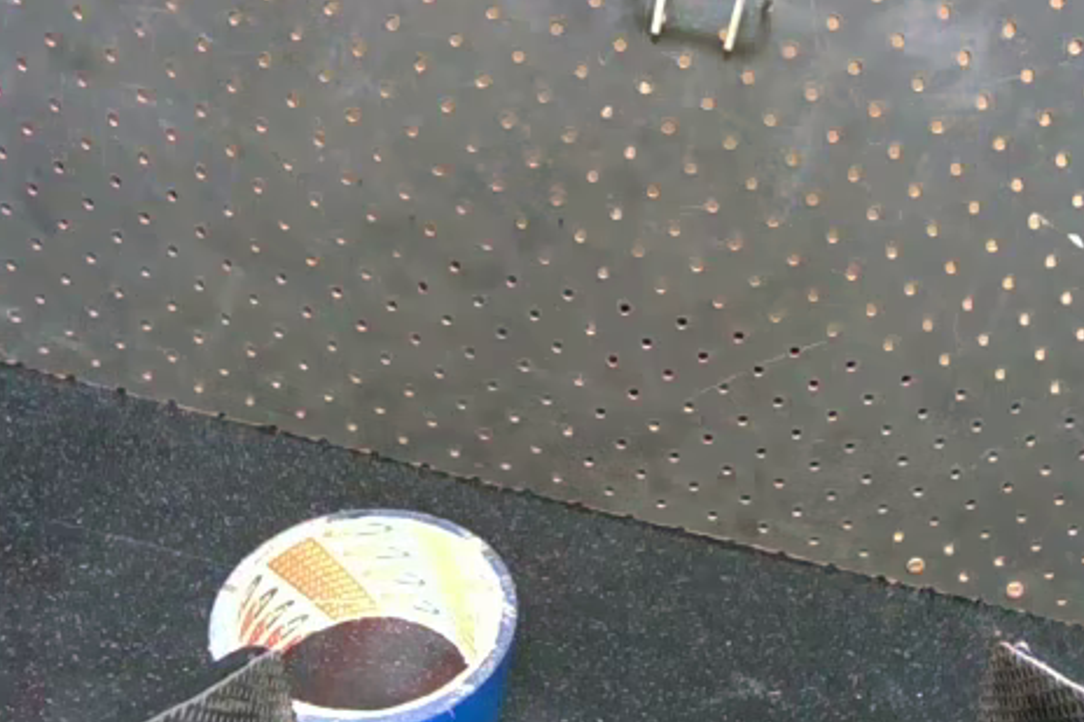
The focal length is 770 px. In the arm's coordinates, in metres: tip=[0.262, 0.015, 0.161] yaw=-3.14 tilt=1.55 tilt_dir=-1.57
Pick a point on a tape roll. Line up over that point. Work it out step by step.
Tape roll: at (433, 711)
Where the gripper would land: below the image
Offset right in the image ≈ -0.035 m
Offset up in the image ≈ 0.069 m
Image right, in the arm's axes = (cos(yaw), sin(yaw)) = (cos(-3.14), sin(-3.14)) = (-1.000, -0.002)
Image up, in the arm's axes = (-sin(yaw), cos(yaw)) = (0.002, -1.000)
Move = offset right × image right + offset up × image up = -0.035 × (-1.000, -0.002) + 0.069 × (0.002, -1.000) = (0.035, -0.069) m
Target = tip + move = (0.262, 0.015) + (0.035, -0.069) = (0.297, -0.054) m
Distance to move = √(0.035² + (-0.069)²) = 0.077 m
Lined up before moving (within 0.02 m)? 0.077 ≥ 0.02, so no
